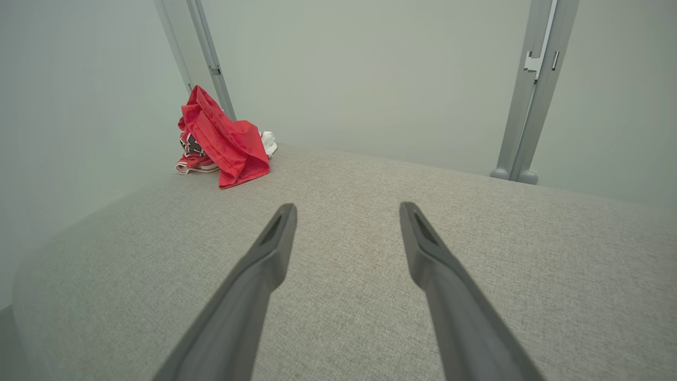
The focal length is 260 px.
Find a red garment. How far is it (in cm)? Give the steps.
Pixel: (229, 139)
Opposite edges: (201, 152), (243, 120)
Size in pixels = √((243 − 201)² + (152 − 120)²) = 53 px
True size ≈ 8.3 cm
Depth = focal length × true size ÷ size in pixels = 260 × 8.3 ÷ 53 = 40.7 cm
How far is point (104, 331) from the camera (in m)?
0.213
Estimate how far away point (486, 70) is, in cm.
50.1
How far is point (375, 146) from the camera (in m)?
0.706
